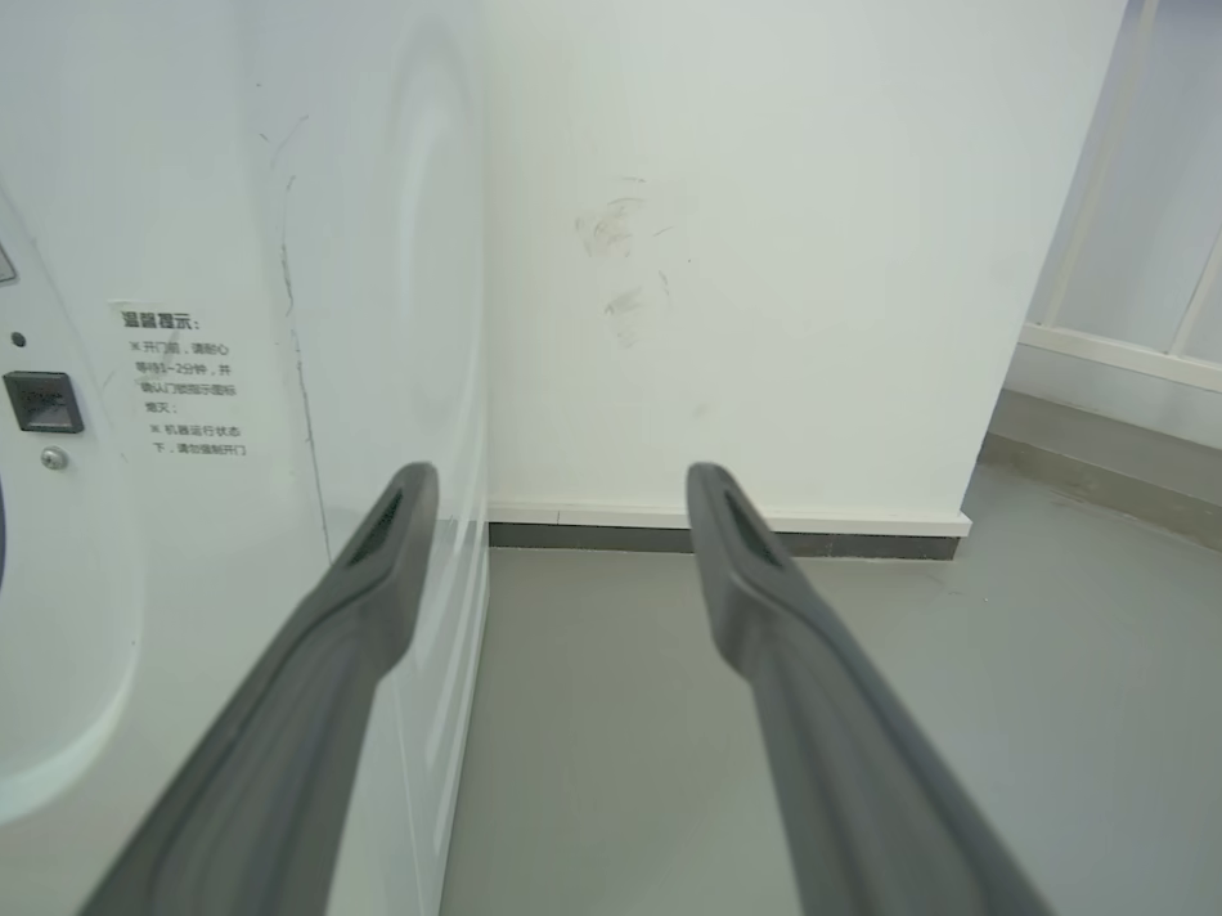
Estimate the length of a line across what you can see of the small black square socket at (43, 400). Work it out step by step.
Actual size ~ 2.3 cm
Edges: (34, 372), (54, 433)
Size in the image = sqrt((54 - 34)**2 + (433 - 372)**2) = 64 px
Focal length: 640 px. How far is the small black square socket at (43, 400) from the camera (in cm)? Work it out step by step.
Distance from the camera = focal length * actual size / size in the image = 640 * 2.3 / 64 = 23.0 cm
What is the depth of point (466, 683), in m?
0.642
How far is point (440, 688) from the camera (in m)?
0.481
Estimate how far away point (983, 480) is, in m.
1.145
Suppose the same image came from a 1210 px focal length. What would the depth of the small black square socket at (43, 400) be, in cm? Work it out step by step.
Distance from the camera = focal length * actual size / size in the image = 1210 * 2.3 / 64 = 43.5 cm
